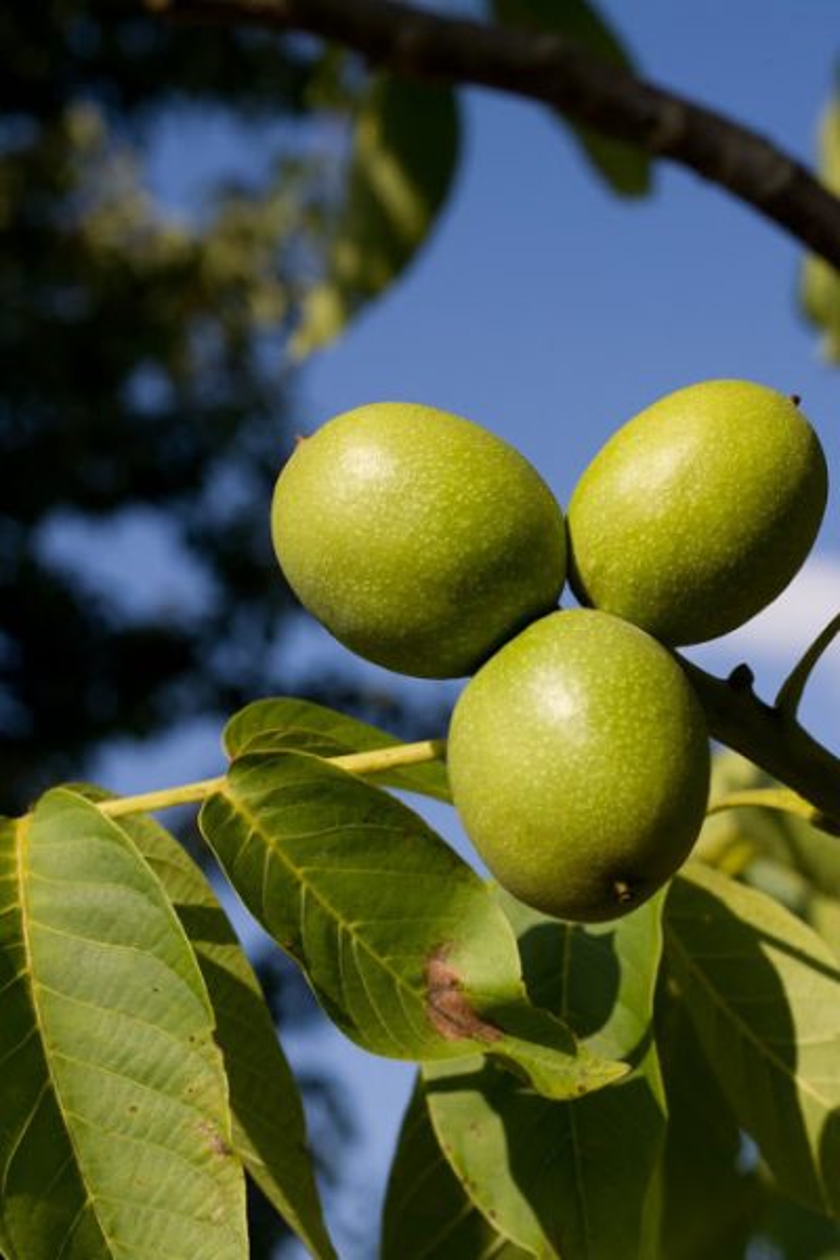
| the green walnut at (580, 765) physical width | 4 centimeters. |
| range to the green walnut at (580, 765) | 39 centimeters. |
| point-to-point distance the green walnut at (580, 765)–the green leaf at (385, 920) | 4 centimeters. |
